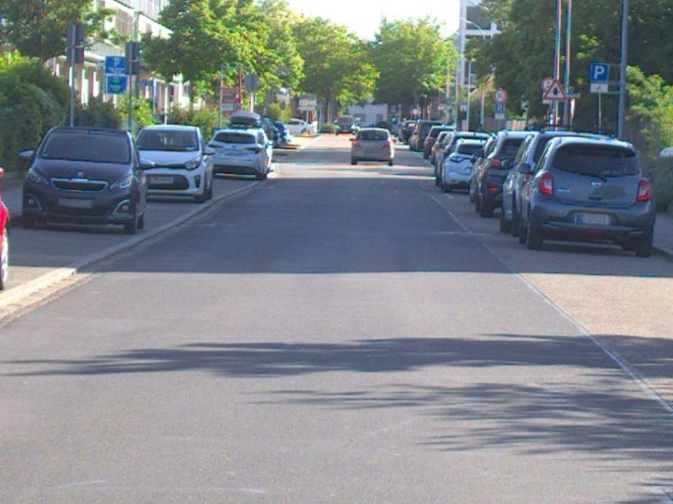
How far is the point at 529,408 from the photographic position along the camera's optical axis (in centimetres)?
1668

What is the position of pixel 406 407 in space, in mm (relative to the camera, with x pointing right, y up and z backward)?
(374, -833, -16429)

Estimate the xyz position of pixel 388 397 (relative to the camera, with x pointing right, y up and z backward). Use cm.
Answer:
(29, -82, -1719)

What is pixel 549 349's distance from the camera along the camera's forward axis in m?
21.0

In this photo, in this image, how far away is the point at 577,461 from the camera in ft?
45.9

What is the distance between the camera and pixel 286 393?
17.2 m

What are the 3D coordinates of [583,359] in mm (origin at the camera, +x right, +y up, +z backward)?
(1653, -717, -20318)

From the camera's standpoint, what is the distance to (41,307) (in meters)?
24.8

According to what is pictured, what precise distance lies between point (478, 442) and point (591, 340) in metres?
7.57

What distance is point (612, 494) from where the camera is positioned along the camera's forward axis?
1275 centimetres

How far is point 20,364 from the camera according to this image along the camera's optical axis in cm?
1869

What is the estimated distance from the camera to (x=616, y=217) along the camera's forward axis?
39.6m

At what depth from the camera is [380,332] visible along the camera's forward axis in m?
22.1
